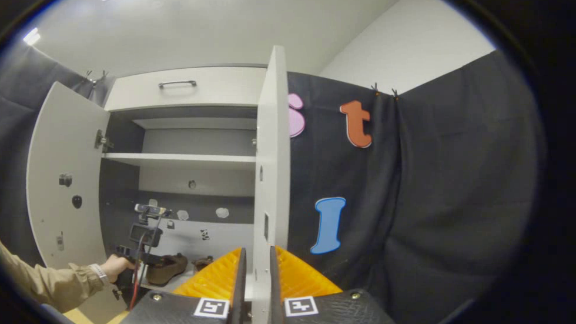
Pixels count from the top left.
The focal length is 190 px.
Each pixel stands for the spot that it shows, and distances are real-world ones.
- Report the point-to-point distance between pixel x=166, y=45 and pixel x=358, y=118.
- 69.0 inches
- Between pixel x=290, y=80 and pixel x=127, y=164, how far is it?
- 31.0 inches
- I want to know how far pixel x=203, y=82 is from the camera.
- 17.0 inches
- Where along the depth axis is pixel x=290, y=80, counting from the camera?
- 31.3 inches
- Distance from camera: which is greater, pixel x=166, y=45 or pixel x=127, y=164?
- pixel x=166, y=45
- i need the depth for pixel x=208, y=204
- 25.4 inches
